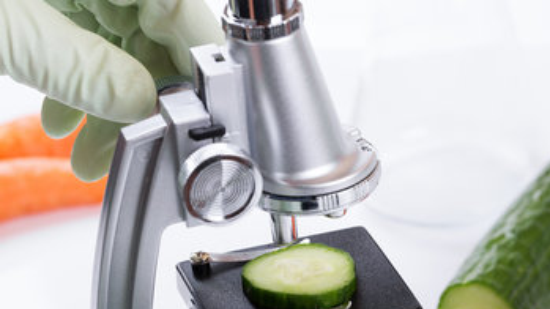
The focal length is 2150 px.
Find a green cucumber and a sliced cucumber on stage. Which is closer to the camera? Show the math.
Green cucumber: at (536, 254), depth ~ 95.2 cm
Sliced cucumber on stage: at (300, 279), depth ~ 79.1 cm
Depths: 79.1 < 95.2
Closer to the camera: sliced cucumber on stage
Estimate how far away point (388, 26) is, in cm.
109.1
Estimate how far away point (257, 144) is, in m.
0.769
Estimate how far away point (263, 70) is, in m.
0.758
